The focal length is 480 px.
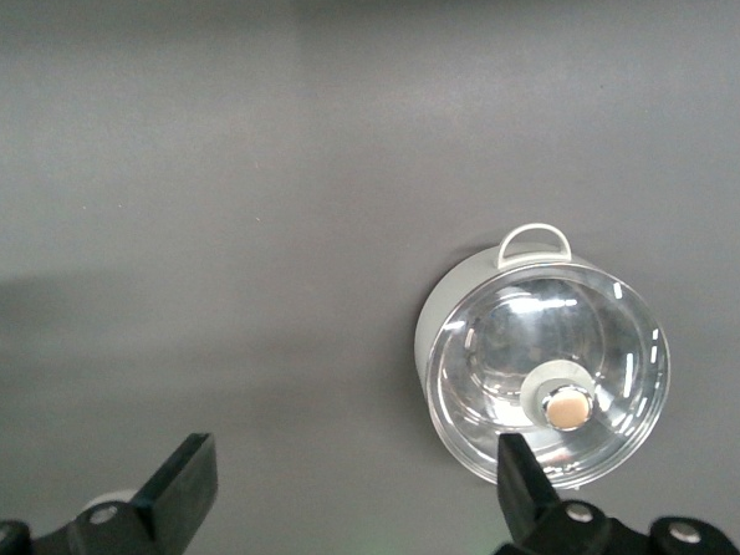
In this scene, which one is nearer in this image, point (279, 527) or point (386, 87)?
point (386, 87)

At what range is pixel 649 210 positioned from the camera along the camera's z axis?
559 mm

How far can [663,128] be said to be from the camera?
1.774 ft

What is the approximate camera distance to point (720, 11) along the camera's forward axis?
1.694 ft

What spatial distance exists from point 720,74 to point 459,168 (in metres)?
0.31

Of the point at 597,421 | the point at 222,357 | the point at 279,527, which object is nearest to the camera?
the point at 597,421

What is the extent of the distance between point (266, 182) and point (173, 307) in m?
0.19

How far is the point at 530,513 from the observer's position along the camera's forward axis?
0.11 m

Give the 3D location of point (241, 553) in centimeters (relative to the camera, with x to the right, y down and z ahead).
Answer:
(-17.6, 37.9, 65.8)

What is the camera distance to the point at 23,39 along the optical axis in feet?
1.75

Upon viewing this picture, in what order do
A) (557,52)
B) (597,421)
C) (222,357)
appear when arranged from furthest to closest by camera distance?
(222,357) > (557,52) > (597,421)

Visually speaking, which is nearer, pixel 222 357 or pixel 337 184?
pixel 337 184

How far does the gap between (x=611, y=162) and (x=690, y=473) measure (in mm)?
427

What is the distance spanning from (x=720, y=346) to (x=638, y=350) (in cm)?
18.2

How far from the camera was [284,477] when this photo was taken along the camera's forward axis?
2.080ft

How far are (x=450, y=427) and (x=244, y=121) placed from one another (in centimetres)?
40.4

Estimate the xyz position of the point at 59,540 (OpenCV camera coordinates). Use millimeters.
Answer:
(-69, 59, 107)

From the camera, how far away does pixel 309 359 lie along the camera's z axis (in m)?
0.60

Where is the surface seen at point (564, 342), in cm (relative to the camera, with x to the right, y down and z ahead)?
(22.0, 7.4, 54.1)

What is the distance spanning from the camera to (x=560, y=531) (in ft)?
0.32

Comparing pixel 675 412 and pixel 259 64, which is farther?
pixel 675 412

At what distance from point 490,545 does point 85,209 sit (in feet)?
2.22

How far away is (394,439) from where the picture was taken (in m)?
0.62
